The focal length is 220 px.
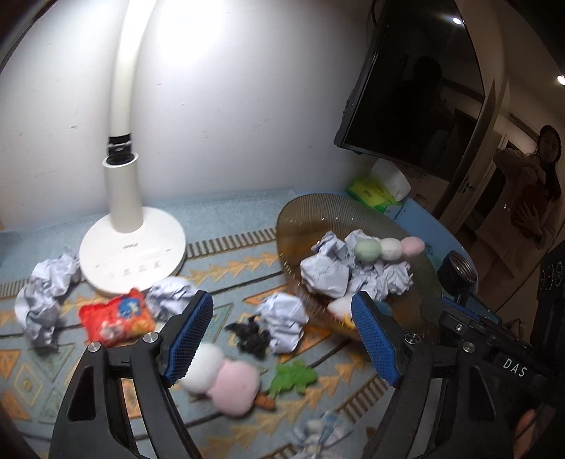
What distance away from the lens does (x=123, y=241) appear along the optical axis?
0.229 meters

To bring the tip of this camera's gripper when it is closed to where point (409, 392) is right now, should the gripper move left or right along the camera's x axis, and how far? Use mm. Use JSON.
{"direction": "right", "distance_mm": 40}

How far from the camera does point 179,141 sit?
276 mm

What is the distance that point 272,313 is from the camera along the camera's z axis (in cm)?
20.0

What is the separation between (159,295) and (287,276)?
5.04 inches

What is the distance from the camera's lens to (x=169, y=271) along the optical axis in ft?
0.739

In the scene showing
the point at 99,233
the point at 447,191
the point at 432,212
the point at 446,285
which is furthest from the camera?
the point at 432,212

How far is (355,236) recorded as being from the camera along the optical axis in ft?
1.157

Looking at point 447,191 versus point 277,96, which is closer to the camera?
point 277,96

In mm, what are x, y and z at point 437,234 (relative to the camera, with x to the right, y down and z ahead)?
(419, -4, 468)

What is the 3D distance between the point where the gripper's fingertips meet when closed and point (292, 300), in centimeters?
8.2

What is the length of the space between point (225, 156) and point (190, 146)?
66 mm

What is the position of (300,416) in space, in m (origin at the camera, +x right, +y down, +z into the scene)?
(0.020, 0.177, 0.157)

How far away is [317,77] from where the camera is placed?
1.012ft

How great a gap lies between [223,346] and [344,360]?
0.140 metres

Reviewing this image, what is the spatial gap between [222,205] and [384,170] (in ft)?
1.363

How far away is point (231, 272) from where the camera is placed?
27.3cm

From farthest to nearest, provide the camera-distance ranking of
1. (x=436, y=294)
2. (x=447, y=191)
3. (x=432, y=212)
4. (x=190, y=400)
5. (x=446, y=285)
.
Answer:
(x=432, y=212) > (x=447, y=191) > (x=446, y=285) > (x=436, y=294) > (x=190, y=400)

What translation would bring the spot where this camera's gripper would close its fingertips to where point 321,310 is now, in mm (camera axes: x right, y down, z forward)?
(38, 33, 55)

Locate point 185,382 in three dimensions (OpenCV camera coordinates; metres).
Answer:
(-0.080, 0.125, 0.141)

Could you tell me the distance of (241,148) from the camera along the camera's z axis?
0.344 m

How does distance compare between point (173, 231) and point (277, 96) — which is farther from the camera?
point (277, 96)

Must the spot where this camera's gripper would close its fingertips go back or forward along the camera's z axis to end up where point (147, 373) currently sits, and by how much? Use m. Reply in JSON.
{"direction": "back", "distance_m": 0.079}

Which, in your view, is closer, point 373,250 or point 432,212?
point 373,250

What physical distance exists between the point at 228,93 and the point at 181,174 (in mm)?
148

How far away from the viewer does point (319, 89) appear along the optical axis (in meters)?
0.330

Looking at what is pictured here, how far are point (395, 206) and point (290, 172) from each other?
0.294 m
